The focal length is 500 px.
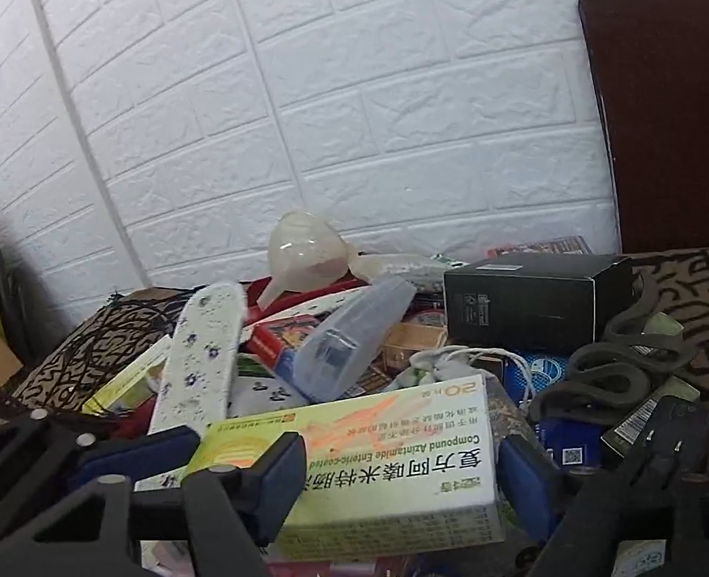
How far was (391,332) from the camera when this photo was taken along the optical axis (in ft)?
1.053

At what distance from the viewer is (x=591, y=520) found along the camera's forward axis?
0.068m

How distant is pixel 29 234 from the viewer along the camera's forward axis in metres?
0.775

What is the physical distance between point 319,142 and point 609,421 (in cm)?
37.6

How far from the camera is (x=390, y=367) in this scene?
0.305 meters

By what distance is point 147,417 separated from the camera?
328mm

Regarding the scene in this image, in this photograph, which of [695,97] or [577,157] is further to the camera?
[577,157]

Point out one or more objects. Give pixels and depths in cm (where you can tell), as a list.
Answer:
- floral case [205,362]: 28.0 cm
- black box [539,301]: 26.2 cm
- clear plastic case [355,342]
- funnel [304,249]: 45.7 cm
- dark cord [599,395]

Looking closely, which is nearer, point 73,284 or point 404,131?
point 404,131

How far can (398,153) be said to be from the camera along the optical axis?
0.460m

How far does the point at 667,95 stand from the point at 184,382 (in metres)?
0.400

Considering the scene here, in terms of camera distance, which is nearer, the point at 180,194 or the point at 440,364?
the point at 440,364

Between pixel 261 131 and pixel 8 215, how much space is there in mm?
612

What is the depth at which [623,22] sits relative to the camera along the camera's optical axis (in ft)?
1.018

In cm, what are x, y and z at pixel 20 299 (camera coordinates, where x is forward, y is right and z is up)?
(79.2, -62.1, -0.6)

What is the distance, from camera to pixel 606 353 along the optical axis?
0.716ft

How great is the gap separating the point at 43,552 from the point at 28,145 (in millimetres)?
814

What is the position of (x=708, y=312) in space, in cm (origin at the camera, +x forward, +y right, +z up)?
(27.3, 23.1, -1.2)
